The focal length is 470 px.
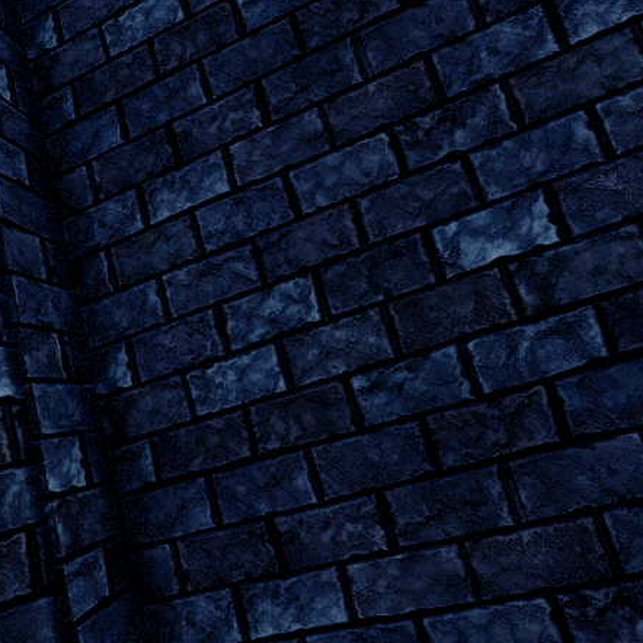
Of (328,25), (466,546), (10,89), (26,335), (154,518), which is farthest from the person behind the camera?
(10,89)

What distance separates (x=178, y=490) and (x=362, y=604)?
2.35 feet

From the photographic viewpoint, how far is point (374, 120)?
5.34 feet

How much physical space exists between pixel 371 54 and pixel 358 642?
1918 millimetres

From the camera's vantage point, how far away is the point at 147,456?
5.33 ft

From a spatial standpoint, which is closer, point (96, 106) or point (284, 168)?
point (284, 168)

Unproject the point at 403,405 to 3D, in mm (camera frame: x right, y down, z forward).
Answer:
(255, 267, 1462)

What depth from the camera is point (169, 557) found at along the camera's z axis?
155 centimetres

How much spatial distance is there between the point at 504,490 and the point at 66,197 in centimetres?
193

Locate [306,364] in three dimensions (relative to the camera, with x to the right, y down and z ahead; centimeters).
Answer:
(-5, 15, 155)

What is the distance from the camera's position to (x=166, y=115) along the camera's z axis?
1.82m

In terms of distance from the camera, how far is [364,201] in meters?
1.59

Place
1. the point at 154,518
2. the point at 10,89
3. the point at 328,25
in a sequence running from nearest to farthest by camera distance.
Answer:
1. the point at 154,518
2. the point at 328,25
3. the point at 10,89

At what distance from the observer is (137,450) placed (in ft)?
5.37

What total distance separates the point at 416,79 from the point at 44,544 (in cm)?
187

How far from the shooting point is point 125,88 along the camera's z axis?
1.88 meters

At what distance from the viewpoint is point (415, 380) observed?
147 centimetres

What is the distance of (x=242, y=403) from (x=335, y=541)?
0.54 meters

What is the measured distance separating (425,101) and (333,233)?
52 centimetres

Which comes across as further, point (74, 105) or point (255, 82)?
point (74, 105)

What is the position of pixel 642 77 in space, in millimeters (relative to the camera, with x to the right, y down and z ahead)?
(929, -703, 1466)

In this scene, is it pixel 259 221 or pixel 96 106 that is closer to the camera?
pixel 259 221

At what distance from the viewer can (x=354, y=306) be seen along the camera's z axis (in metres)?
1.55
